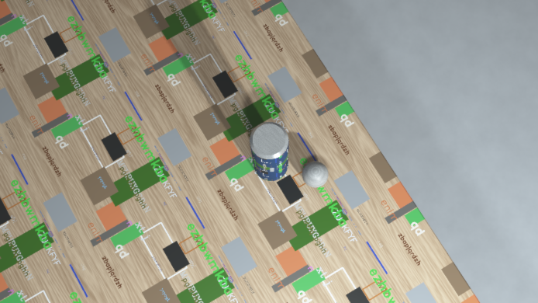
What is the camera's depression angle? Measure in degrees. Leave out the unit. 74
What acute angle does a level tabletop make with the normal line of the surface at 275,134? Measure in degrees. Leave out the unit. 90
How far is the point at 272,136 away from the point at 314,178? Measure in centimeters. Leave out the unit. 11.9
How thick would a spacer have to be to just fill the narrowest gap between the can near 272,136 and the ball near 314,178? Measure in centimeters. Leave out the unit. 2.3
